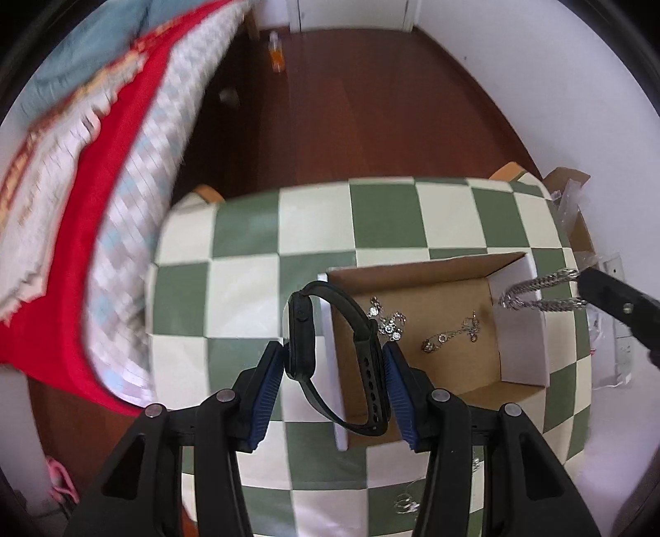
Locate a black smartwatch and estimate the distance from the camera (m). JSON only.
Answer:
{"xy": [303, 336], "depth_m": 0.102}

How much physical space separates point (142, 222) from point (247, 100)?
98.2 cm

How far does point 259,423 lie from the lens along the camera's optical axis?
0.073 m

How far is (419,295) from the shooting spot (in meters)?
0.231

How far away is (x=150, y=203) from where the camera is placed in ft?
0.928

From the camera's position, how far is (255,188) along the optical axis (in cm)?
76.6

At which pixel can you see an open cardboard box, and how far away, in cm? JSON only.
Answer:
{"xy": [417, 330], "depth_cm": 22.3}

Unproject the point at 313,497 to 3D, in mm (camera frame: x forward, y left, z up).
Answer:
(182, 18, -215)

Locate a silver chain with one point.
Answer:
(551, 279)

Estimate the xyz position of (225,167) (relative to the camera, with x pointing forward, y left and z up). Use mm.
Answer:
(794, 384, 406)

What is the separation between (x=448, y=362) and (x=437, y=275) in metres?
0.086

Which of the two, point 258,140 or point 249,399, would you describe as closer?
point 249,399

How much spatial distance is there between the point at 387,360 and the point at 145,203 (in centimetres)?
36.5

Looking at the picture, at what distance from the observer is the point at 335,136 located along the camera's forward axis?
82.5 centimetres

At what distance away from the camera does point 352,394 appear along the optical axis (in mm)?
209

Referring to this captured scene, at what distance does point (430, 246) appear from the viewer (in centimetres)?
24.5

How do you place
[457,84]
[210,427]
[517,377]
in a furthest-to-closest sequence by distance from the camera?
[457,84], [517,377], [210,427]

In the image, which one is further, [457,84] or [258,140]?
[457,84]

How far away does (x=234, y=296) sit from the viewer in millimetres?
233
